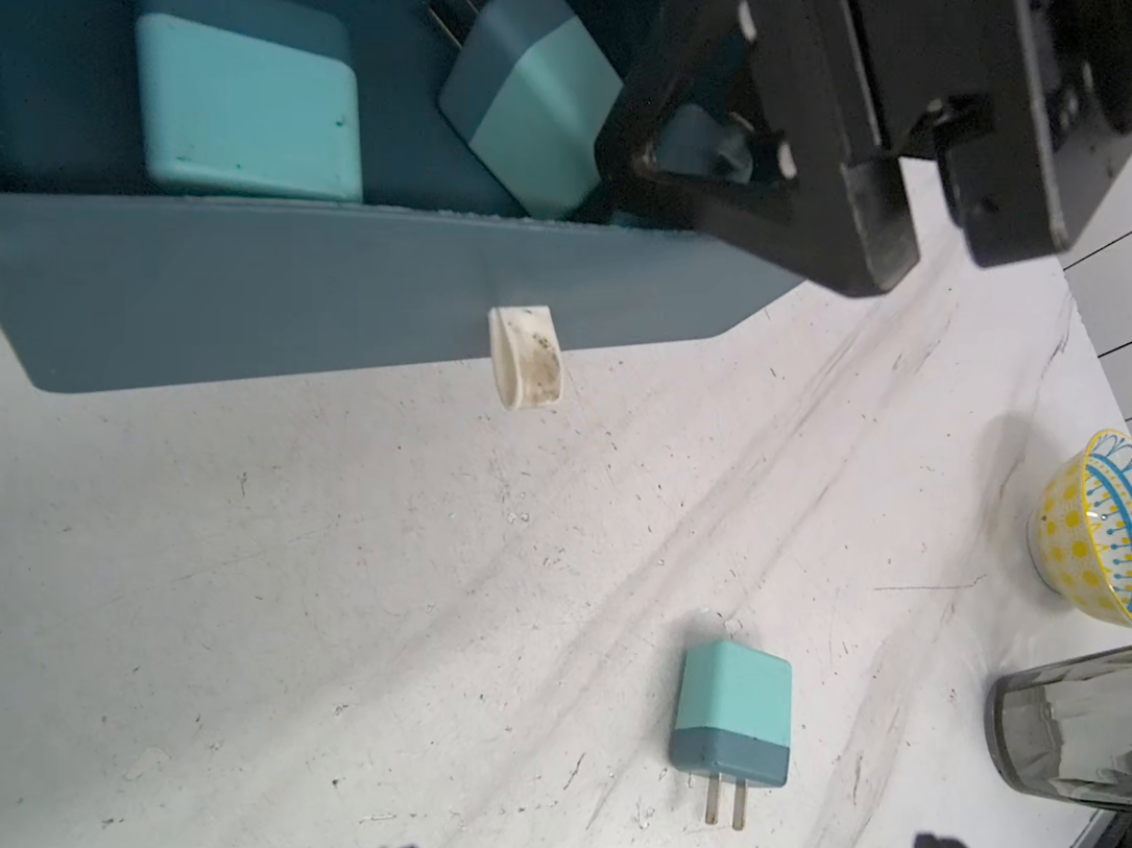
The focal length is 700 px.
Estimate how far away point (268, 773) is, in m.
0.200
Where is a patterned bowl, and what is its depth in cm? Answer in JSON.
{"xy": [1096, 559], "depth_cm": 39.9}
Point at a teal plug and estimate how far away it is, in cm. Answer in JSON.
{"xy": [733, 711], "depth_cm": 26.5}
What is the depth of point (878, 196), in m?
0.128
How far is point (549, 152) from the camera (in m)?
0.187
